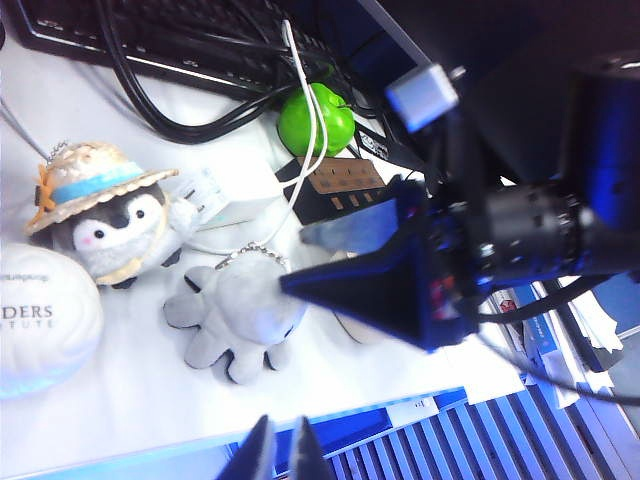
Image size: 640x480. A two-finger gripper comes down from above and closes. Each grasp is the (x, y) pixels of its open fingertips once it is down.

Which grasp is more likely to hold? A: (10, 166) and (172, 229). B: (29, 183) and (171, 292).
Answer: A

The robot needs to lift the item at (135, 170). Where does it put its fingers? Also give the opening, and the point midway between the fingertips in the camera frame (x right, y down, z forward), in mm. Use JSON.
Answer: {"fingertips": [[25, 140], [156, 232]], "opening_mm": 68, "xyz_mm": [-110, -25, 215]}

